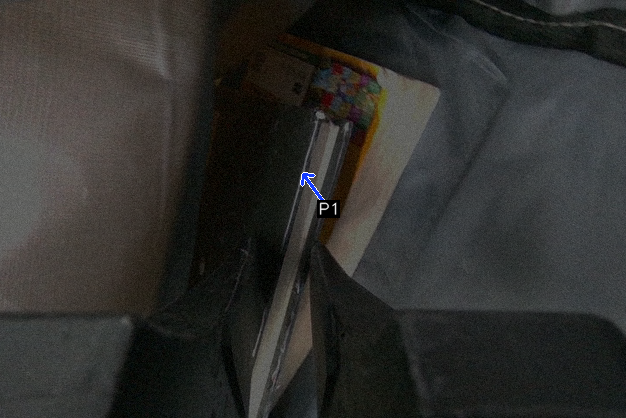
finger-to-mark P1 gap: 4 cm
